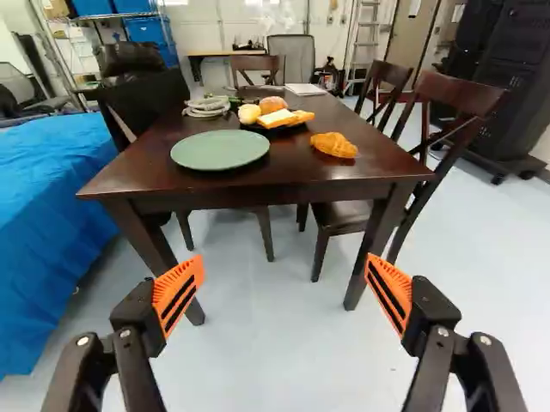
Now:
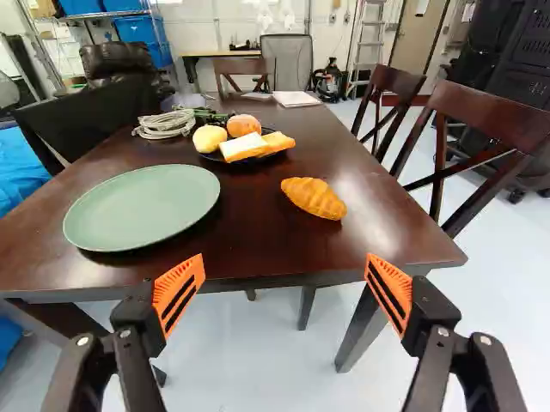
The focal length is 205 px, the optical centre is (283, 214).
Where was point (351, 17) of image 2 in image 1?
[348, 18]
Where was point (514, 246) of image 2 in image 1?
[495, 218]
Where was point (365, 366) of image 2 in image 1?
[368, 305]
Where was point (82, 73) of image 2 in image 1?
[94, 71]
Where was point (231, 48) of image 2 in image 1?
[234, 48]
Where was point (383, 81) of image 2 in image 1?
[379, 72]
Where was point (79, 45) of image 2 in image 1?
[91, 45]
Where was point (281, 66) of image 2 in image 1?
[286, 64]
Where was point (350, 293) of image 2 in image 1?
[353, 254]
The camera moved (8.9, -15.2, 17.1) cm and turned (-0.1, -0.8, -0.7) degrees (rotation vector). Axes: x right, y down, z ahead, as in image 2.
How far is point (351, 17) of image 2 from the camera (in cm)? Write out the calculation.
Same point in image 1: (348, 18)
Lens distortion: small
Without the rotation = (348, 18) rotated by (0.1, 0.8, 0.7) degrees = (354, 17)
Disparity in x = 354 − 351 = 3 px, too small to triangulate
Estimated depth ≈ 330.6 cm
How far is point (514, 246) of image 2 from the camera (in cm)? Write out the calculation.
Same point in image 1: (495, 218)
Lens distortion: too large to triangulate
Estimated depth ≈ 120.4 cm
